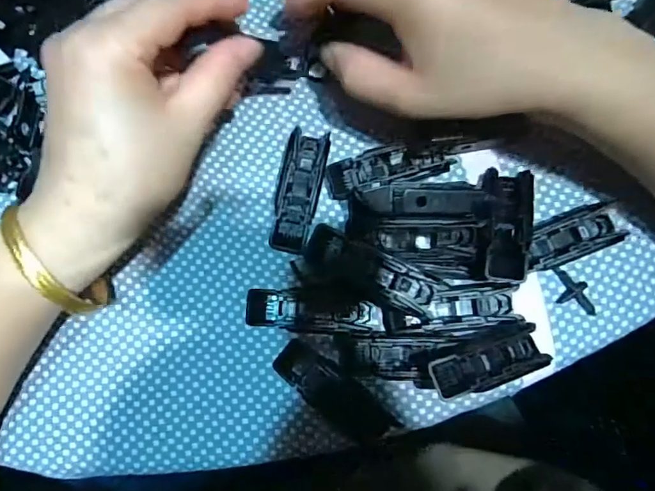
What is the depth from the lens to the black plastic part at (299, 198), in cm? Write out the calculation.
Edges: (309, 136), (285, 252)
True size across the line of sight ~ 6.3 cm
Size in pixels = sqrt((309 - 285)**2 + (252 - 136)**2) = 118 px
Focal length ~ 480 px
Depth = focal length * true size / size in pixels = 480 * 6.3 / 118 = 25.6 cm
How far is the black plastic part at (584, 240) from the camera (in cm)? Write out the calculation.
Edges: (528, 270), (628, 230)
True size across the line of sight ~ 5.5 cm
Size in pixels = sqrt((628 - 528)**2 + (270 - 230)**2) = 108 px
Depth = focal length * true size / size in pixels = 480 * 5.5 / 108 = 24.4 cm
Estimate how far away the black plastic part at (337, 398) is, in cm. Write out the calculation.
Edges: (285, 346), (387, 438)
True size across the line of sight ~ 7.1 cm
Size in pixels = sqrt((387 - 285)**2 + (438 - 346)**2) = 137 px
Depth = focal length * true size / size in pixels = 480 * 7.1 / 137 = 24.9 cm
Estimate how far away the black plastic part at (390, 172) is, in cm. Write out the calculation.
Edges: (327, 189), (453, 157)
True size across the line of sight ~ 7.0 cm
Size in pixels = sqrt((453 - 327)**2 + (189 - 157)**2) = 130 px
Depth = focal length * true size / size in pixels = 480 * 7.0 / 130 = 25.8 cm
